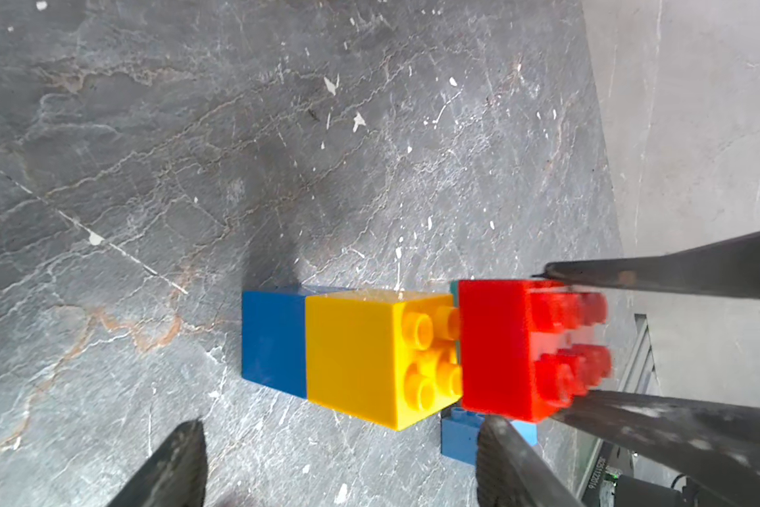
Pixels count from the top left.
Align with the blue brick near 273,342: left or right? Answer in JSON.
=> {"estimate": "left"}
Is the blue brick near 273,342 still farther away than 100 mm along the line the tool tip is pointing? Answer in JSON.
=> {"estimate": false}
